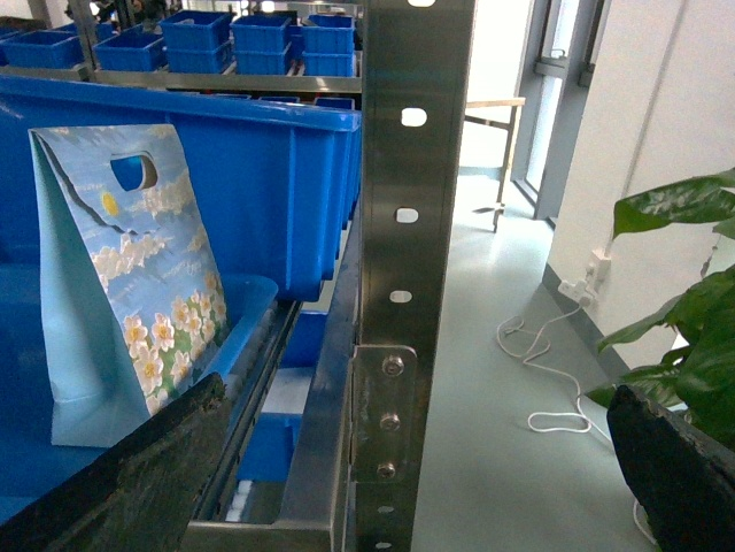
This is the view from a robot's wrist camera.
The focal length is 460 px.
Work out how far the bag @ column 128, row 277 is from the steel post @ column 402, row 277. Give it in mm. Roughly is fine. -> 144 mm
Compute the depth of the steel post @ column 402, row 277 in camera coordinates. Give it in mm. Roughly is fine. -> 269 mm
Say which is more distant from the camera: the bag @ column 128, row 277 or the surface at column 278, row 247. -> the surface at column 278, row 247
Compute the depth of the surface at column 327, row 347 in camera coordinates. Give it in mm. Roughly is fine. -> 274 mm
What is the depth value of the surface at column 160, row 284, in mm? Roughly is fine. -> 252 mm
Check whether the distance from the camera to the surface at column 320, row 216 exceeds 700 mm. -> no
